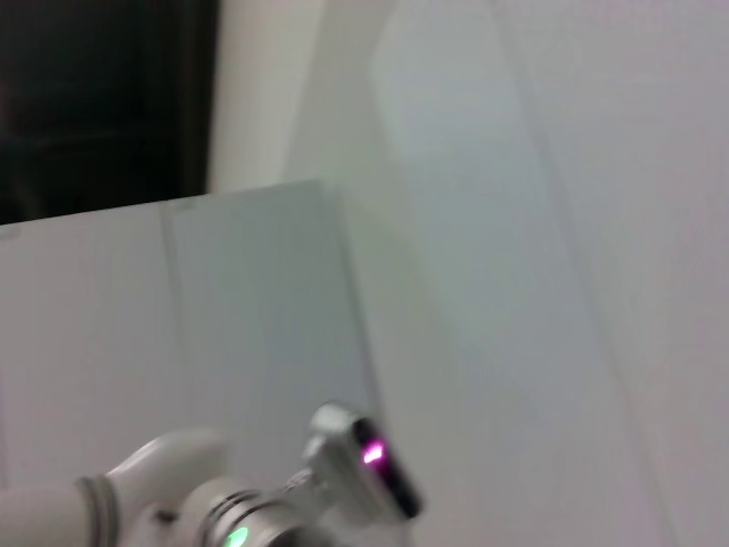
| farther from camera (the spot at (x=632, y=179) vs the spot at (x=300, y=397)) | spot at (x=300, y=397) |
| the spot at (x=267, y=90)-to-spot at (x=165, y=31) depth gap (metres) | 0.8 |
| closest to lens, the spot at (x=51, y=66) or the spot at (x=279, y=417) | spot at (x=279, y=417) |
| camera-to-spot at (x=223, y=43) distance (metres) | 2.4 |
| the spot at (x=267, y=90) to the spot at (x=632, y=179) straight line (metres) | 1.4 |
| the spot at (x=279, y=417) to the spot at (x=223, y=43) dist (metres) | 1.5 |
